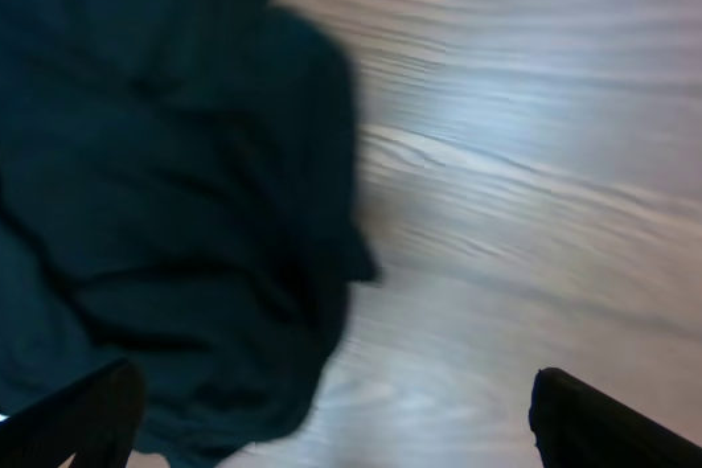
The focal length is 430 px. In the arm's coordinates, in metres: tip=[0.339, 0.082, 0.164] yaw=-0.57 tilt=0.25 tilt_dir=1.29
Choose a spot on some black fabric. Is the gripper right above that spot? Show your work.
Black fabric: pixel (117, 191)
Where the gripper would land: (360, 227)
Error right in the image ≈ -0.144 m
Error up in the image ≈ 0.021 m
Image right, in the arm's axes = (cos(yaw), sin(yaw)) = (cos(-0.57), sin(-0.57)) = (0.842, -0.540)
Image up, in the arm's axes = (-sin(yaw), cos(yaw)) = (0.540, 0.842)
Move = error right × image right + error up × image up = -0.144 × (0.842, -0.540) + 0.021 × (0.540, 0.842) = (-0.110, 0.095) m
New position = tip + move = (0.339, 0.082) + (-0.110, 0.095) = (0.229, 0.177) m
Length of the move = √((-0.110)² + 0.095²) = 0.145 m
Lined up (within 0.02 m)? 0.145 ≥ 0.02, so no
